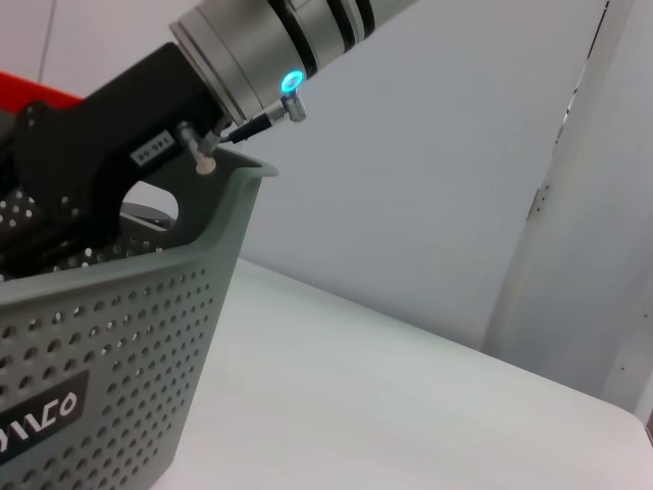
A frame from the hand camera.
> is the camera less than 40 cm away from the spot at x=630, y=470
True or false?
False.
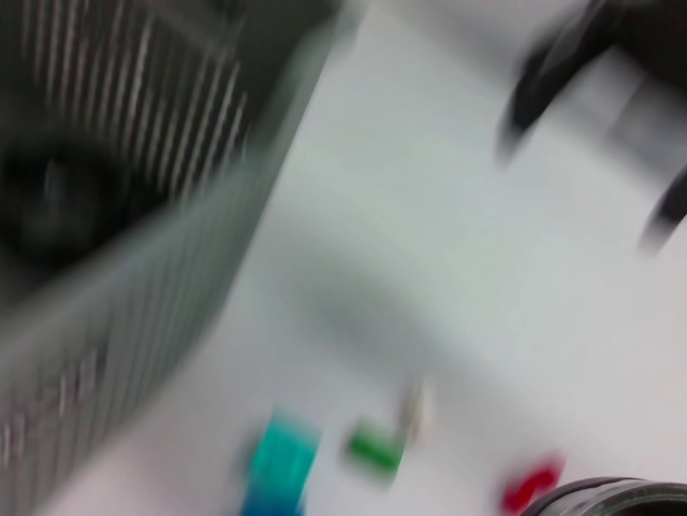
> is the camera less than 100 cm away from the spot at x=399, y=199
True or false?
True.
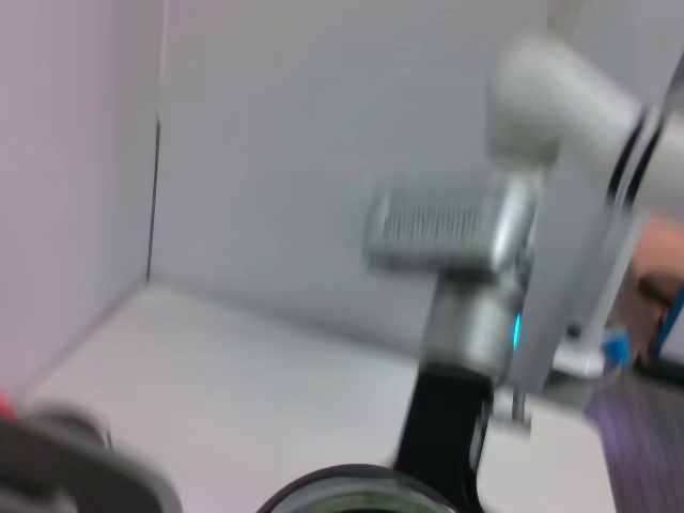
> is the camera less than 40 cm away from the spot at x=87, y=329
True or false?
False.
